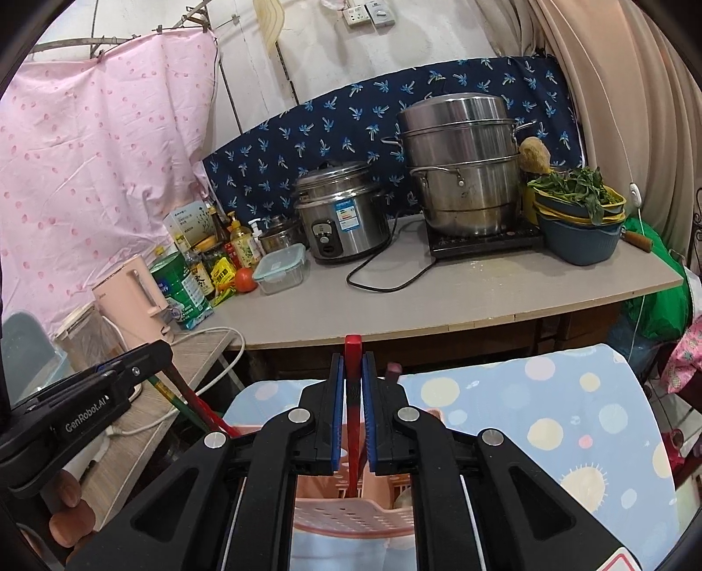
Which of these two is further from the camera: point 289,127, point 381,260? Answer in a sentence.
Seen from the camera, of point 289,127 and point 381,260 the further one is point 289,127.
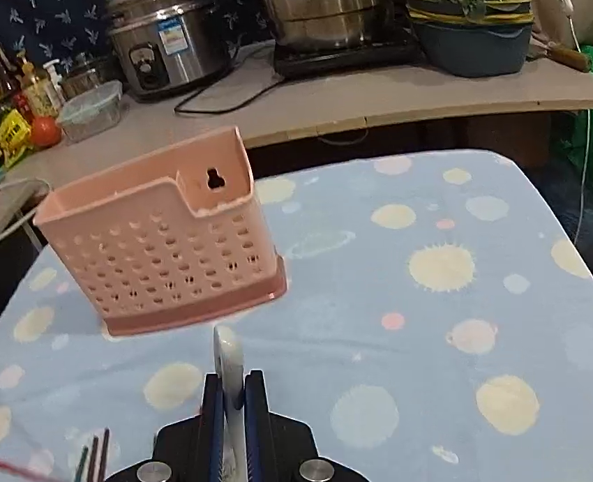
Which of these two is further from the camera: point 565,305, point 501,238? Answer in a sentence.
Seen from the camera, of point 565,305 and point 501,238 the further one is point 501,238.
